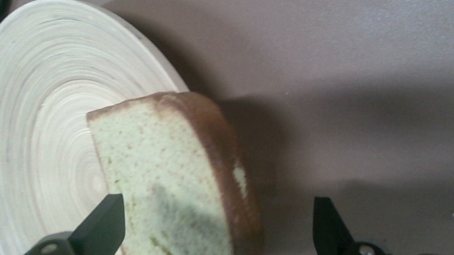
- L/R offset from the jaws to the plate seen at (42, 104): 164 millimeters to the left.
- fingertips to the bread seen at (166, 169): 34 millimeters.
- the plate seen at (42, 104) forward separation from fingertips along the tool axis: 122 millimeters.
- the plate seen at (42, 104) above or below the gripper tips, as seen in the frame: Above.
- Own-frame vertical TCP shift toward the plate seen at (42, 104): Up.
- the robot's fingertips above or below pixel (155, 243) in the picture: Above.
